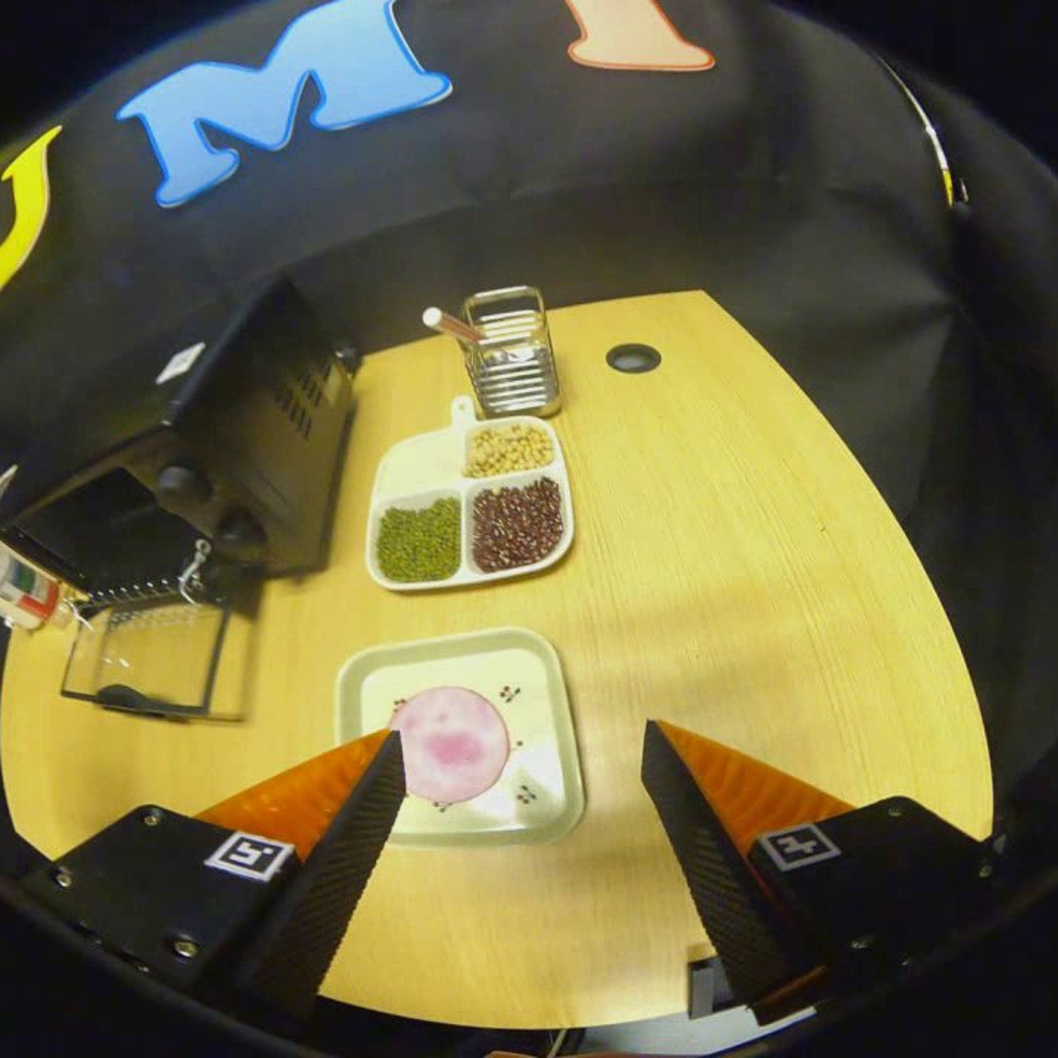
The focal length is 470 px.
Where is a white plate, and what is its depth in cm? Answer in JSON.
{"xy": [422, 468], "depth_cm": 37.2}
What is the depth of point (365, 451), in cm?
43.0
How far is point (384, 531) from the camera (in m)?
0.35
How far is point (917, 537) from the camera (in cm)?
59.5
